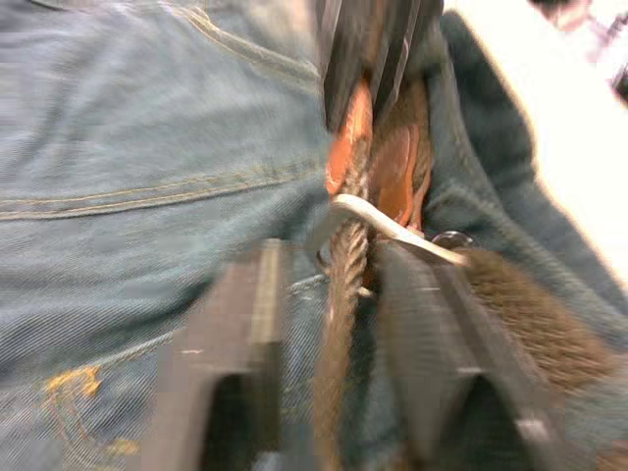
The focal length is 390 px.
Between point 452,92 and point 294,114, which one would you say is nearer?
point 452,92

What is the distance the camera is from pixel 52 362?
13.9 cm

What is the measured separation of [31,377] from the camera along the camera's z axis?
0.137 metres

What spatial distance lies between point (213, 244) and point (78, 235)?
60mm

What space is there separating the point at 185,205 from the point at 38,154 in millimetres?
81

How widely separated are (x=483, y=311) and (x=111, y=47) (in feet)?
0.837

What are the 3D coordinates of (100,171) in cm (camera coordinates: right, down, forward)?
(-10.2, -3.0, 18.5)

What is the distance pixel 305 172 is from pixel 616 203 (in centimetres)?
14.3

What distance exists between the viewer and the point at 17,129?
19.5 cm

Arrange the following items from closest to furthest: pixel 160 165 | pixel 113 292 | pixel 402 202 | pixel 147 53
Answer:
1. pixel 402 202
2. pixel 113 292
3. pixel 160 165
4. pixel 147 53

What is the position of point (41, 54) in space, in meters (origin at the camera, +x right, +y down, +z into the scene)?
(-0.157, -0.104, 0.223)

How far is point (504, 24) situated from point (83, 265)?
281 millimetres

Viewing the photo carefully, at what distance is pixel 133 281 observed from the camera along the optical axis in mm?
155

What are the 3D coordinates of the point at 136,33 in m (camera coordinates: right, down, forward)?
(-0.109, -0.124, 0.239)

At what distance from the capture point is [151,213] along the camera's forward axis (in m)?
0.174

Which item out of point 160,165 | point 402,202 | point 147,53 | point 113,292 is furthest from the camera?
point 147,53

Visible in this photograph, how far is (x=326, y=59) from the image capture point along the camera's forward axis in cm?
10.8

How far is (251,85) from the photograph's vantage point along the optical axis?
213mm

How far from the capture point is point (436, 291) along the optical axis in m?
0.072

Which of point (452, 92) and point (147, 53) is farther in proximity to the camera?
point (147, 53)

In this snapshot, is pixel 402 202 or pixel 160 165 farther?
pixel 160 165

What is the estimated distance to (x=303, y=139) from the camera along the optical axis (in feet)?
0.625
